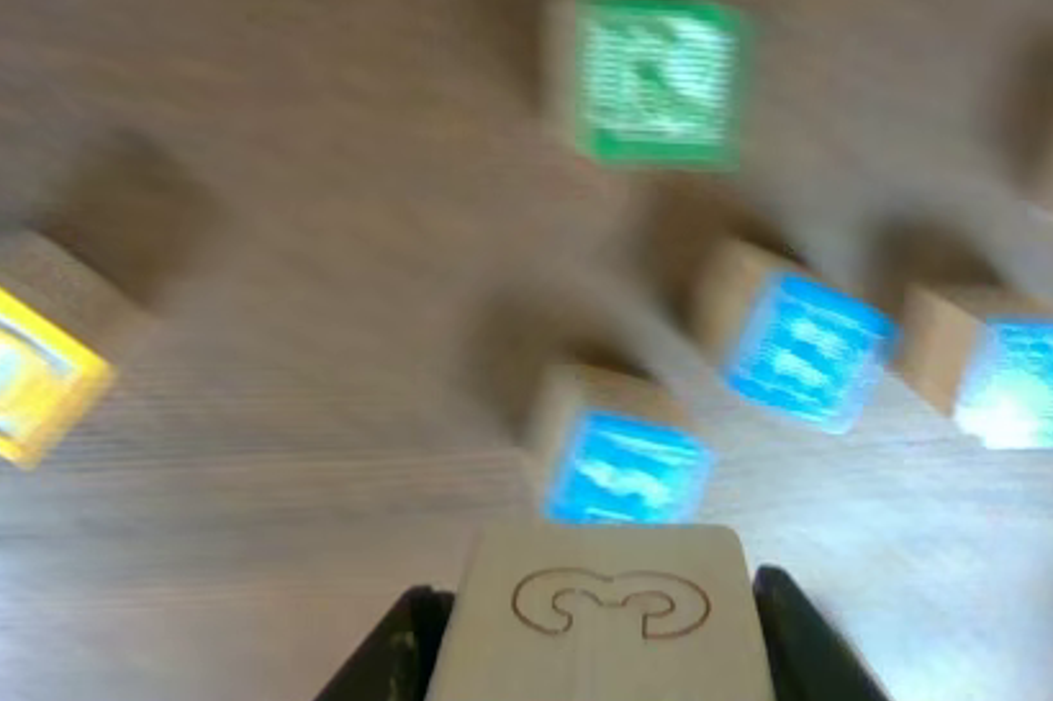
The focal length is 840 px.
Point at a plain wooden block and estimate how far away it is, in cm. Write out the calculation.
Position in the image: (602, 676)
Opposite edges: (437, 659), (766, 659)
Span in pixels = 766 - 437 = 329 px
Actual span ~ 2.8 cm
Depth = focal length * actual span / span in pixels = 840 * 2.8 / 329 = 7.1 cm
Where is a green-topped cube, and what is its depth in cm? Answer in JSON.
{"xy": [645, 52], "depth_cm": 15.8}
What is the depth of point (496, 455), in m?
0.219
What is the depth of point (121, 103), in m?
0.173
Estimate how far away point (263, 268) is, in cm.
19.1
